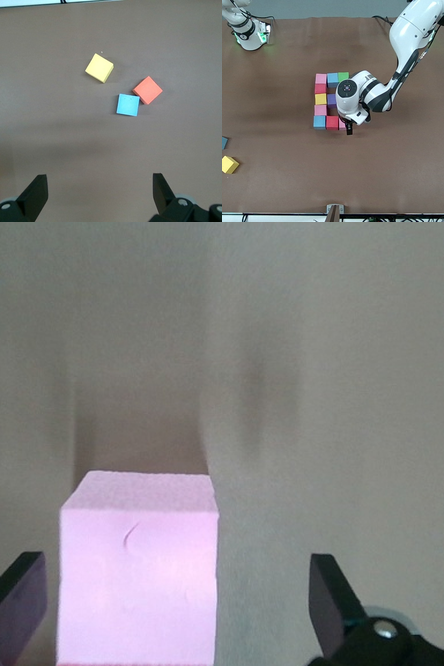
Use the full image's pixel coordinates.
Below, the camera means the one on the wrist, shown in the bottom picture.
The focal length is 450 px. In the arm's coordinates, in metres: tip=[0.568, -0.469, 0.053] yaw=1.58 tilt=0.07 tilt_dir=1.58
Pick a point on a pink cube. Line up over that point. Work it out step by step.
Pink cube: at (139, 573)
Where the gripper would land: (177, 578)
Gap right in the image ≈ -0.013 m
Gap up in the image ≈ 0.007 m
Image right, in the arm's axes = (cos(yaw), sin(yaw)) = (cos(1.58), sin(1.58)) = (-0.009, 1.000)
Image up, in the arm's axes = (-sin(yaw), cos(yaw)) = (-1.000, -0.009)
Move = gap right × image right + gap up × image up = -0.013 × (-0.009, 1.000) + 0.007 × (-1.000, -0.009) = (-0.007, -0.013) m
Target = tip + move = (0.568, -0.469) + (-0.007, -0.013) = (0.561, -0.482) m
Distance to move = √((-0.007)² + (-0.013)²) = 0.015 m
Lined up to begin with (within 0.02 m)? 0.015 < 0.02, so yes
